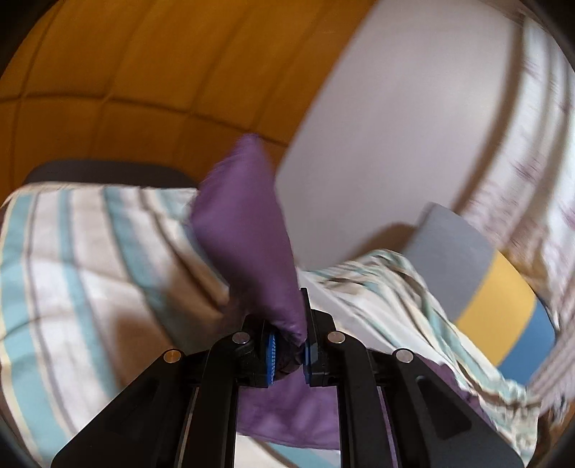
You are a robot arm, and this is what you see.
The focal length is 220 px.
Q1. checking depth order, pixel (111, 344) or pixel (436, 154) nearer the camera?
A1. pixel (111, 344)

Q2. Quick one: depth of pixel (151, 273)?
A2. 9.8 in

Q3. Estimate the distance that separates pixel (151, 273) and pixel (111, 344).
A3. 4.7 in

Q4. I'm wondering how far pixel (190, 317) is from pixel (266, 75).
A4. 45.1 in

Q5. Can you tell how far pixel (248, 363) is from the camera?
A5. 2.6 in

